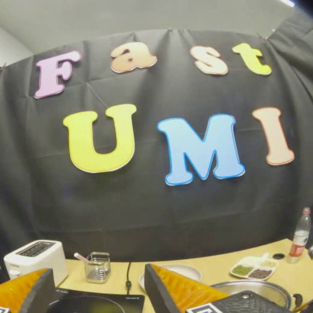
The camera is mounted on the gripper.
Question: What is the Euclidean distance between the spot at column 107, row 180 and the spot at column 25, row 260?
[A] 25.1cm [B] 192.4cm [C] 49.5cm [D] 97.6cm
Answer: [C] 49.5cm

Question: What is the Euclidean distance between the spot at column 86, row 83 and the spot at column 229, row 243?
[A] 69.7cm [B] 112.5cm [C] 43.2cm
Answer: [B] 112.5cm

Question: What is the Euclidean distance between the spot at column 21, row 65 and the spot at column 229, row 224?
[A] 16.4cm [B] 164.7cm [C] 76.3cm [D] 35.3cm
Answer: [B] 164.7cm

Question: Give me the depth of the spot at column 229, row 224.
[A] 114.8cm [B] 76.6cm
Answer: [B] 76.6cm

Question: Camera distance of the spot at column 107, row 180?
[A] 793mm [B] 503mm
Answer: [A] 793mm

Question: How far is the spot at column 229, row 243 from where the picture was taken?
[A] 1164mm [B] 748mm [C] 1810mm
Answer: [B] 748mm

